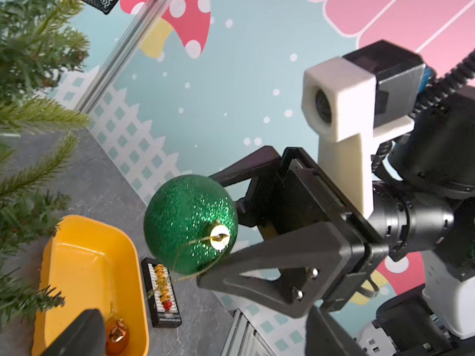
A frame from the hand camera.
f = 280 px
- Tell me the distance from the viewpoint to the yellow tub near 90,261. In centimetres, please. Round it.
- 55 cm from the camera.
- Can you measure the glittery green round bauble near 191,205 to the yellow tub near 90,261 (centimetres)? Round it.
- Best guess: 47 cm.
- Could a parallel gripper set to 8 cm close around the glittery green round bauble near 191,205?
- Yes
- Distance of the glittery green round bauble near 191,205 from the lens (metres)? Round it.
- Somewhere near 0.15 m.
